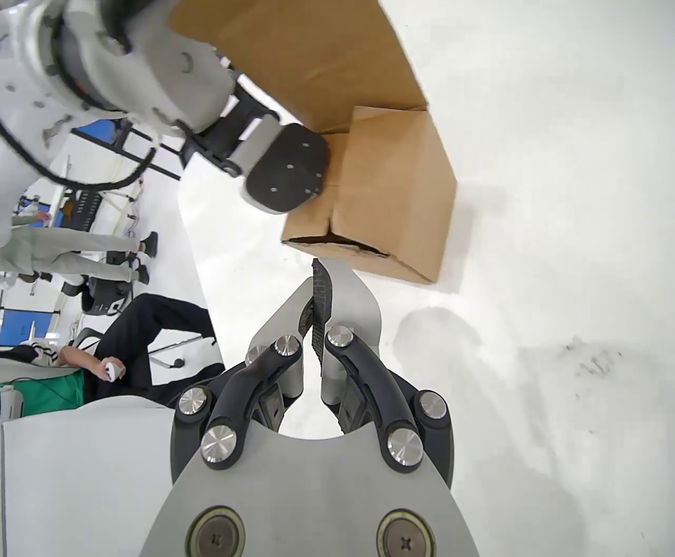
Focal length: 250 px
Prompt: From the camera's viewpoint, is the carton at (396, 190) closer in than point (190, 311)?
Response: Yes

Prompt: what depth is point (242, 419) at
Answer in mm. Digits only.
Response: 61

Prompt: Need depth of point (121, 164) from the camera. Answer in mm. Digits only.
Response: 3421

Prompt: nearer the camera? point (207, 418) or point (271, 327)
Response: point (207, 418)

